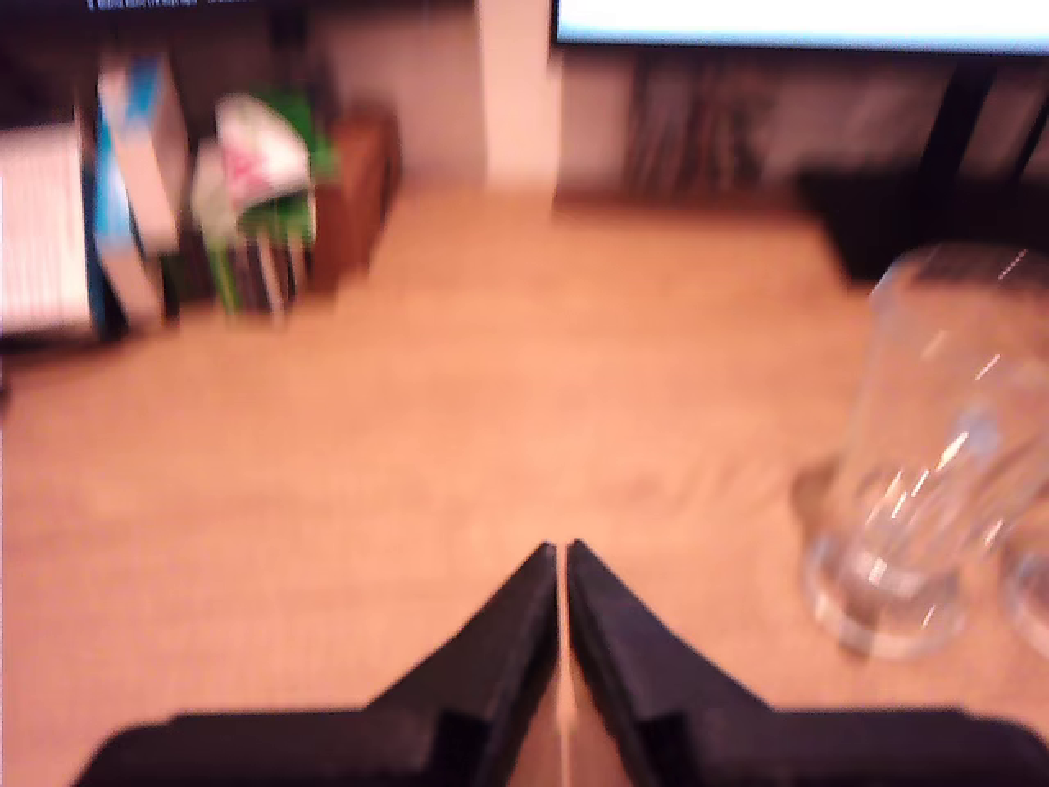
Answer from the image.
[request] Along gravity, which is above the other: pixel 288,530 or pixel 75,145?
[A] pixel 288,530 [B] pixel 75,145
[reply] [B]
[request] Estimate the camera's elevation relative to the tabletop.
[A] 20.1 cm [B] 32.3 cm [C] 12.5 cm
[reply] [A]
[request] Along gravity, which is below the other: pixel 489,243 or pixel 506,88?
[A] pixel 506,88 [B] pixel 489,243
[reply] [B]
